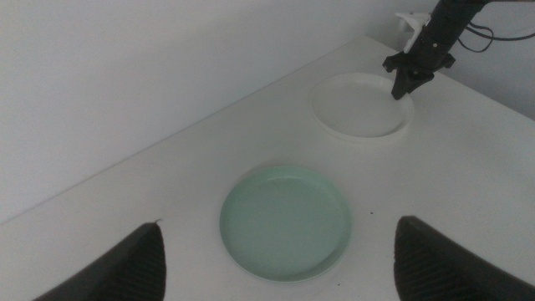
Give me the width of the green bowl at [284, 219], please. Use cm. 18.7 cm
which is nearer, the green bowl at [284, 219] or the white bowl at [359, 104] the green bowl
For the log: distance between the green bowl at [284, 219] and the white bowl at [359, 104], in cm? 28.6 cm
